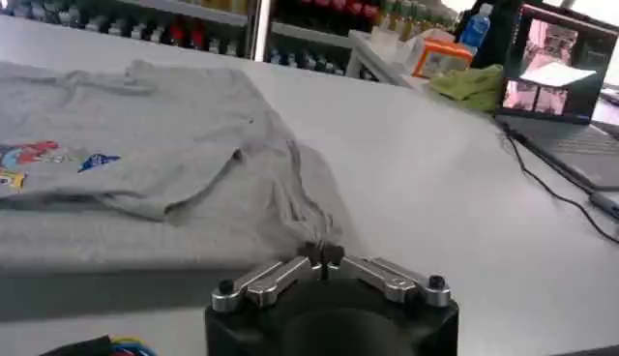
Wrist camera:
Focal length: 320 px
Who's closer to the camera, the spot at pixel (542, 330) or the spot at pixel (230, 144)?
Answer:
spot at pixel (542, 330)
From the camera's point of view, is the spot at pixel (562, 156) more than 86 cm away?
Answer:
No
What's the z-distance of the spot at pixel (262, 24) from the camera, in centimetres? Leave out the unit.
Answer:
114.7
